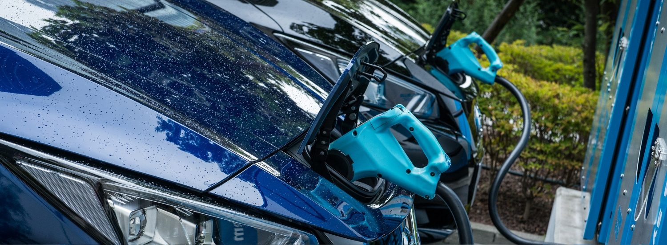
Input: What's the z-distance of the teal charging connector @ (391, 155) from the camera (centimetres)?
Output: 197.1 cm
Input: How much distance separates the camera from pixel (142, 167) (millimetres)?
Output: 1784 mm
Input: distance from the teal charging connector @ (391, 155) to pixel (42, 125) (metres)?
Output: 0.709 m
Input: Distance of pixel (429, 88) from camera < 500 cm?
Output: Yep
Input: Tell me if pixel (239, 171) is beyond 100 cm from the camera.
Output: Yep
